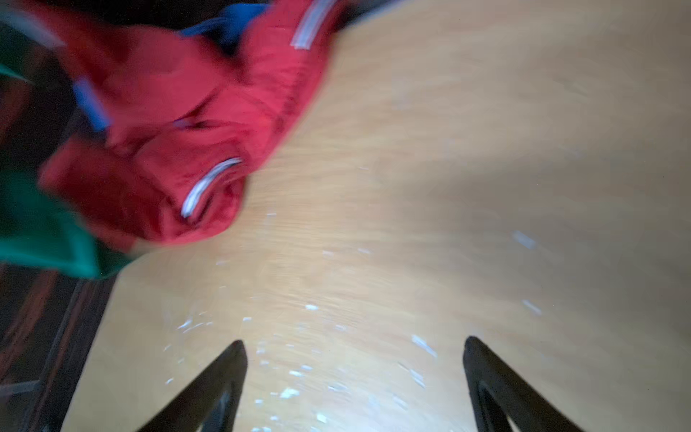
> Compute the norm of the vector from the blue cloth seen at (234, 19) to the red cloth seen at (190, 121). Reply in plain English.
Straight-line distance, the blue cloth seen at (234, 19) to the red cloth seen at (190, 121): 17.4 cm.
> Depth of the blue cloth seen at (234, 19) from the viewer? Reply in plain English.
The range from the camera to the blue cloth seen at (234, 19) is 39.5 cm.
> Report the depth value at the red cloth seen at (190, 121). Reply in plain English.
The red cloth seen at (190, 121) appears at a camera distance of 37.9 cm.
